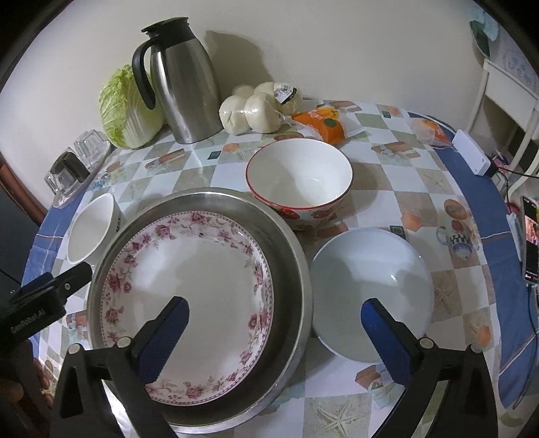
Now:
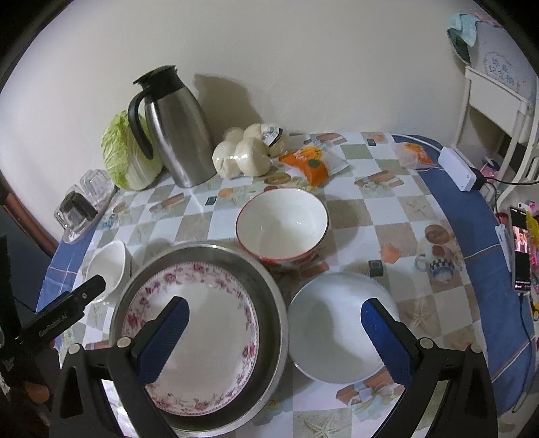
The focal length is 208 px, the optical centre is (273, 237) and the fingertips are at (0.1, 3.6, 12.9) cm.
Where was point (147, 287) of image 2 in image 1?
[134, 242]
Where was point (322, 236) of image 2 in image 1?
[346, 189]
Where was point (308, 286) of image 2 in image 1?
[332, 243]
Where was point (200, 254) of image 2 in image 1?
[201, 203]
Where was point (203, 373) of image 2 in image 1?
[198, 350]
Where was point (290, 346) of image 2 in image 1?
[314, 312]
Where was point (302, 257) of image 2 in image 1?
[324, 208]
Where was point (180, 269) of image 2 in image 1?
[175, 220]
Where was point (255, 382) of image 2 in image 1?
[267, 362]
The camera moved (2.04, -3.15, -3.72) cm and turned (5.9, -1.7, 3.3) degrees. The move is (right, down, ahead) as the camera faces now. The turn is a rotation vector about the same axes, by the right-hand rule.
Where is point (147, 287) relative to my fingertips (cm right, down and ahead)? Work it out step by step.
Same point in image 1: (134, 242)
Lens distortion: too large to triangulate
Estimated depth ≈ 22.9 cm
Right of the camera ≈ -16.4 cm
Down from the camera ≈ 6.5 cm
Offset = (right, down, depth) − fingertips = (-16.4, 6.5, 22.9) − (0.1, 3.6, 12.9) = (-16.5, 2.9, 10.0) cm
Is that point where the fingertips would close? no
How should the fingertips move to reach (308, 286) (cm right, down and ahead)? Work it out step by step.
Same point in image 1: (332, 243)
Lens distortion: small
Corrected for the turn = (332, 243) rotated by (-5.9, 1.7, -3.3) degrees = (340, 261)
Parallax in x = 340 − 308 = 32 px
Pixels from centre = 340 − 273 = 67 px
Depth = (focal length × move right − pixels from centre × move ahead) ÷ parallax = (208 × 2.04 − 67 × (-3.72)) ÷ 32 = (424.32 − (-249.24)) ÷ 32 = 673.56 ÷ 32 = 21.0 cm
Right of the camera ≈ 3.7 cm
Down from the camera ≈ 5.1 cm
Offset = (right, down, depth) − fingertips = (3.7, 5.1, 21.0) − (0.1, 3.6, 12.9) = (3.6, 1.5, 8.1) cm
Is that point where the fingertips would close? no
